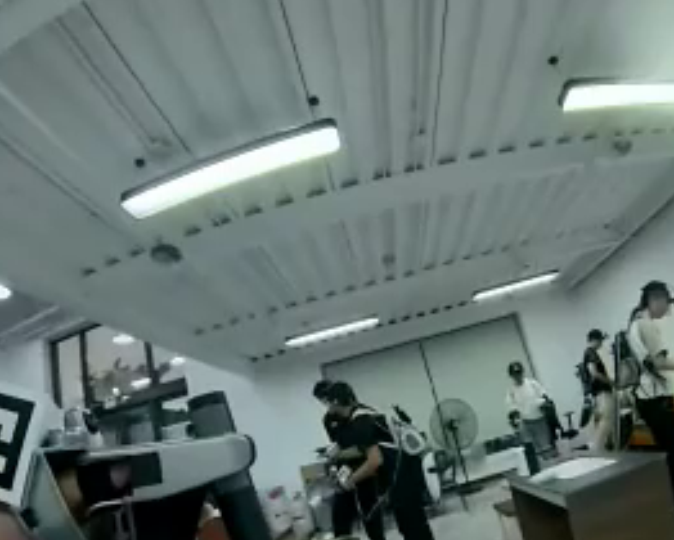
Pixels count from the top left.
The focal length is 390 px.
> How far is the point at 93,312 from where the picture was taken (meters)?
3.20 m
> Length of the straight line joining the point at 93,312 and the point at 374,65 (meters)?
2.91 m
> Work out how far the point at 176,479 is from the camera's viewpoint. Answer in meters.
0.20 m
> Can you see whether the point at 420,266 or the point at 374,65 is farther from the camera?
the point at 420,266
> Could you check which is nearer to the camera, the point at 135,500 or the point at 405,158?
the point at 135,500
> How far from the camera would you say the point at 500,446 is (meters)?
3.91 m
> In three-dimensional space, how far apart are the point at 420,266 and the point at 176,479 (meters)?
4.30 m
